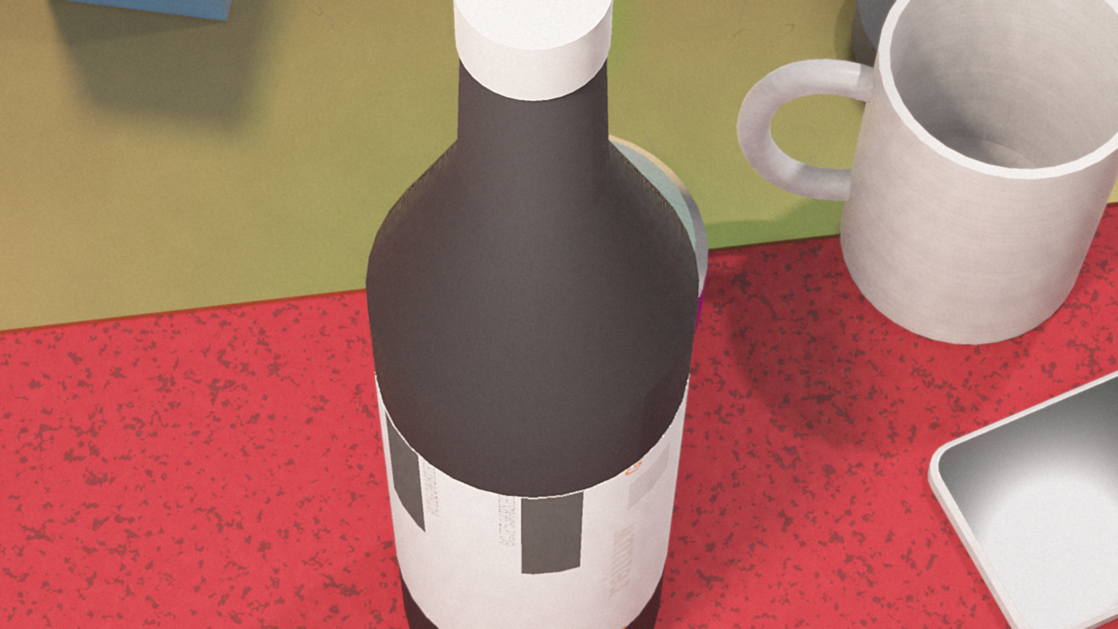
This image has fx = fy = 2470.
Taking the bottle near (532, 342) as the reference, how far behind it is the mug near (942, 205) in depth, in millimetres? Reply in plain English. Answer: The distance from the camera to the mug near (942, 205) exceeds that to the bottle near (532, 342) by 170 mm.
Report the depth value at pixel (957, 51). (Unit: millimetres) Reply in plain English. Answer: Judging by eye, pixel (957, 51) is 749 mm from the camera.
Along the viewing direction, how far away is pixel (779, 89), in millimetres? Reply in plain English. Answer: Pixel (779, 89) appears at a camera distance of 712 mm.
